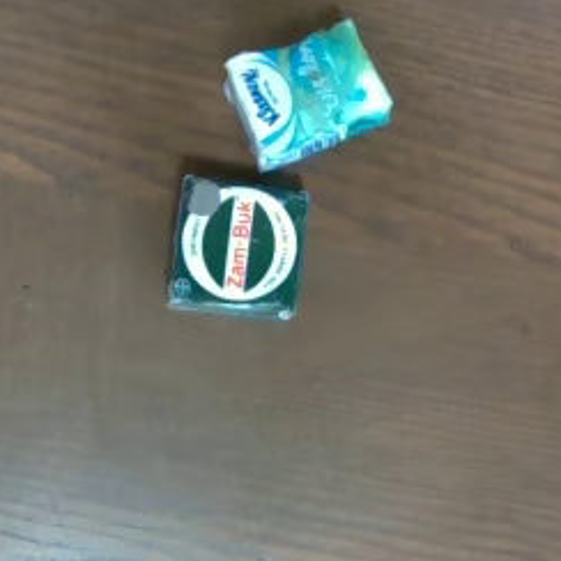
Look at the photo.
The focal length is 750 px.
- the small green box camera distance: 363 mm
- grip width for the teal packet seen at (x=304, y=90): 70 mm
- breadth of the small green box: 61 mm
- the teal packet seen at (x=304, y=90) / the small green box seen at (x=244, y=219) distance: 68 mm
